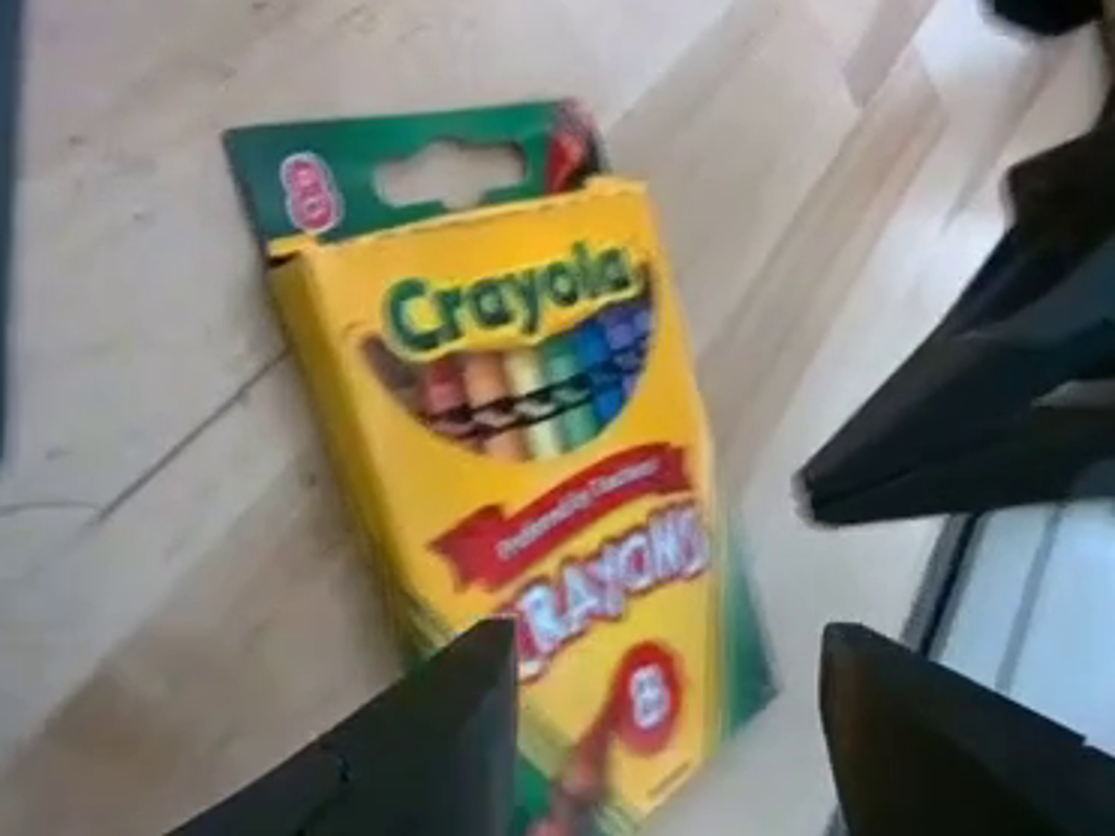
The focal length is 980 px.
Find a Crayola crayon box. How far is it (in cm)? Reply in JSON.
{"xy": [530, 464], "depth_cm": 14.2}
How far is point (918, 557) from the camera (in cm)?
25.1
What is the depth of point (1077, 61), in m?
0.38
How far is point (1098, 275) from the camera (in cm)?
14.3
